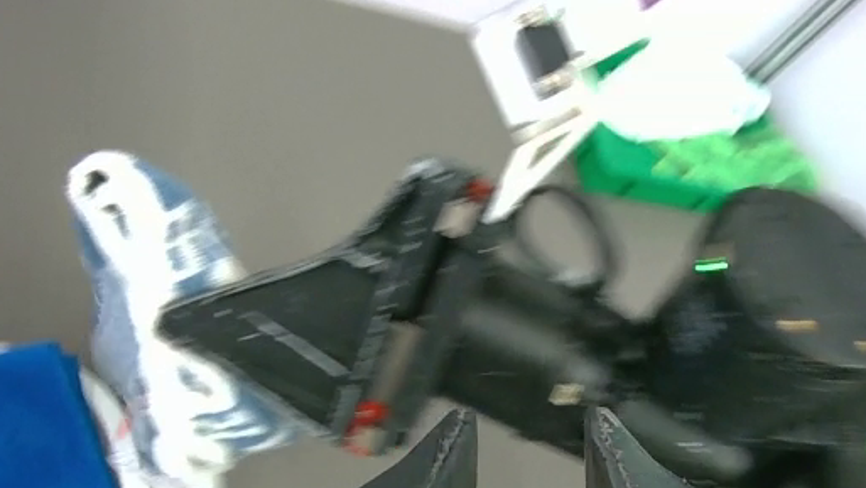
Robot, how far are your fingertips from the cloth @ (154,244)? 15.4 centimeters
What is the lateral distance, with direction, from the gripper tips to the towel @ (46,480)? left: 26.1 centimeters
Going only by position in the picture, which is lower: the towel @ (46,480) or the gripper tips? the towel @ (46,480)
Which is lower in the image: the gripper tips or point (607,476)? point (607,476)
